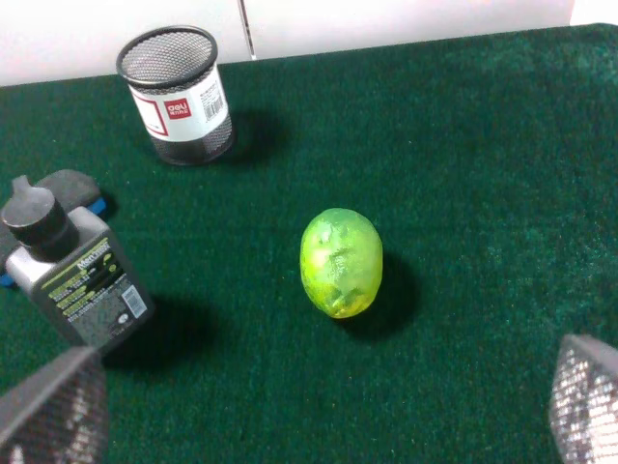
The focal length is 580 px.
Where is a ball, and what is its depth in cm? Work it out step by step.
Position in the image: (341, 262)
Edge pixels: (341, 208), (341, 318)
Apparent size = 318 − 208 = 110 px
Real size ≈ 8.0 cm
Depth = focal length × real size ÷ apparent size = 580 × 8.0 ÷ 110 = 42.2 cm
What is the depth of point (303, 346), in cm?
42.1
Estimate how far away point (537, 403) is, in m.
0.374
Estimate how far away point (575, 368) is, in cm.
11.5
